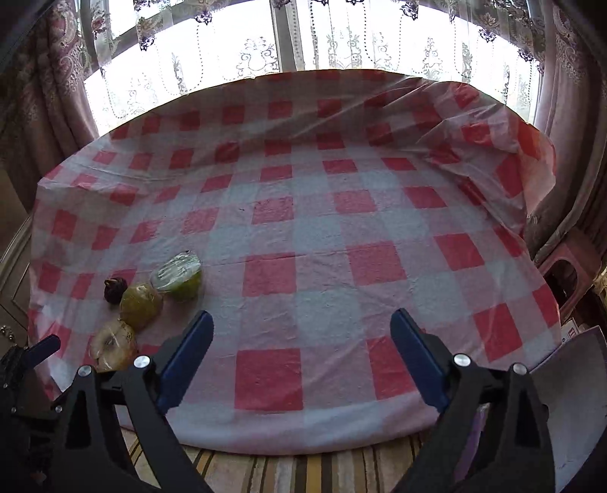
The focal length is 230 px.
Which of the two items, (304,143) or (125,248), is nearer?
(125,248)

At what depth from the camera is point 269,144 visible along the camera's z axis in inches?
18.77

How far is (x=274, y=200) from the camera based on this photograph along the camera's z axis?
34.0 cm

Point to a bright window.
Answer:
(304, 42)

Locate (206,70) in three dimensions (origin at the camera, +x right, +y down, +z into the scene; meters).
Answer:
(-0.264, -0.496, 0.465)

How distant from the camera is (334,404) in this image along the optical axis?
151 mm

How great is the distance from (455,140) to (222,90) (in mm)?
516

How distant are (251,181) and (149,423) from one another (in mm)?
390

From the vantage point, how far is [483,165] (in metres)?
0.272

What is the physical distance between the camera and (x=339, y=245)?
26.4cm

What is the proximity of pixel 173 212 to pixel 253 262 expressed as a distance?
208 mm

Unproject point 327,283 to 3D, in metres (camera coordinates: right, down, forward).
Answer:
(0.025, 0.034, 0.231)

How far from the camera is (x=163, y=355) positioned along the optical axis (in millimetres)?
72

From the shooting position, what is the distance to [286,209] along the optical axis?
1.051 feet

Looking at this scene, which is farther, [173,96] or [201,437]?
[173,96]

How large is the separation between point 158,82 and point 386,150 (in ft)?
2.174

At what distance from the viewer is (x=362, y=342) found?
185 mm

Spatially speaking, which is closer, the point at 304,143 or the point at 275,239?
the point at 275,239
